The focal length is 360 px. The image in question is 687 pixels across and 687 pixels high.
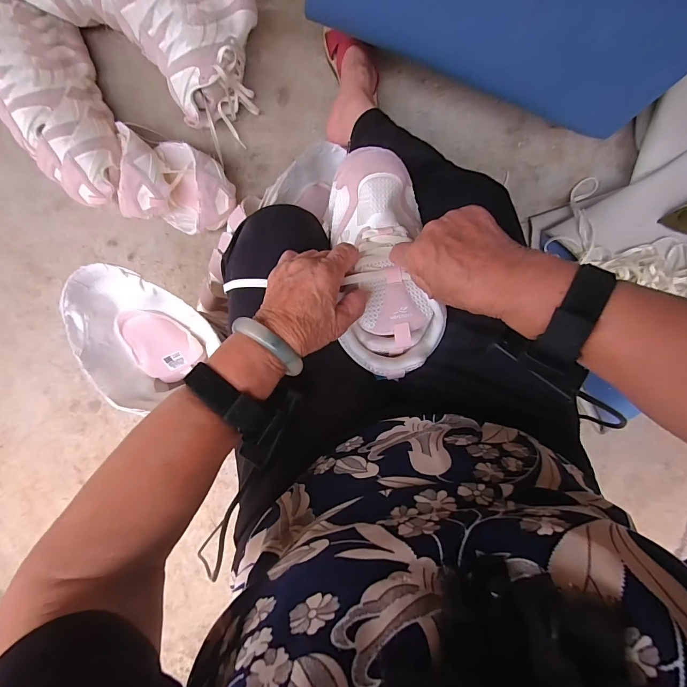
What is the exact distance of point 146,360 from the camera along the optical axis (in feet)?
1.630

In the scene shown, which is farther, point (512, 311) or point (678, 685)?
point (512, 311)

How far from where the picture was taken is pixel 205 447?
249mm

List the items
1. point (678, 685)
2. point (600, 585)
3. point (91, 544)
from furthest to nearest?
point (91, 544) → point (600, 585) → point (678, 685)

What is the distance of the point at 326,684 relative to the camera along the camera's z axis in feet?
0.485

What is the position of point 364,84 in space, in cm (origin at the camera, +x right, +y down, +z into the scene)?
(3.5, -43.8, 60.9)

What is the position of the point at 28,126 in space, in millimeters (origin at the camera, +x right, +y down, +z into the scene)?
(-552, -380, 631)

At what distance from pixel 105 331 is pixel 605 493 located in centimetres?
99.8

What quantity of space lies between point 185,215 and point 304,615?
30.11 inches

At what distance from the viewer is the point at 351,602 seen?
17.3 cm

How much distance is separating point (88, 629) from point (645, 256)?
0.911m

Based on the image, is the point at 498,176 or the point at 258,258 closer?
the point at 258,258

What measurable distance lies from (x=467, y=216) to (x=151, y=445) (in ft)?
0.916

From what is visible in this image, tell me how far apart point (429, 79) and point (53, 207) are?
32.11 inches

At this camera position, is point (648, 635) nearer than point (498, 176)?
Yes

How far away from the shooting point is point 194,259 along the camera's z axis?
2.452ft

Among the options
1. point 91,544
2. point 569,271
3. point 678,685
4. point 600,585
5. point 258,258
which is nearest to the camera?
point 678,685

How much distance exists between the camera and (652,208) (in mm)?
689

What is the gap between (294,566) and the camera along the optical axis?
0.206 meters

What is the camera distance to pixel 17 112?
62.5 centimetres

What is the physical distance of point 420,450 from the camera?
0.921 feet

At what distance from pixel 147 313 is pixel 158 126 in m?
0.517

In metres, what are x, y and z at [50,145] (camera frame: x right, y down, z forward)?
(-0.504, -0.341, 0.618)
